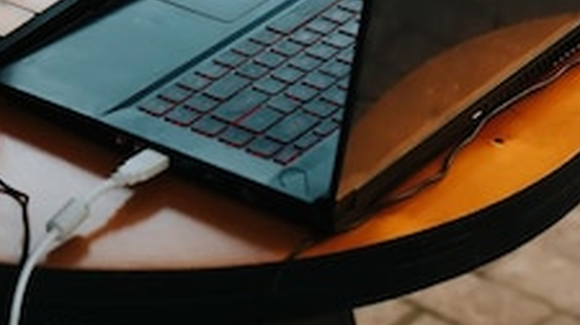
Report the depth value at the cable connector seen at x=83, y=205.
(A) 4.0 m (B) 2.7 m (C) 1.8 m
(C)
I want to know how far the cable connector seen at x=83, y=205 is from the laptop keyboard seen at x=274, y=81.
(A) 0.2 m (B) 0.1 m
(A)
